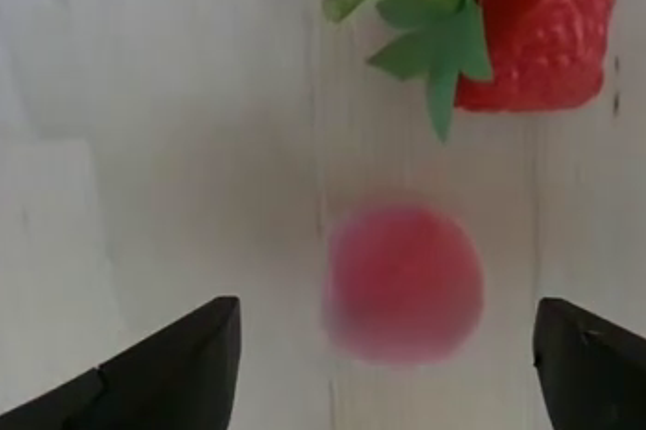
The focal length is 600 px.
Could you tell me the side and height adjustment to line the gripper up with the red strawberry at (547, 0)? 2 centimetres right and 6 centimetres up
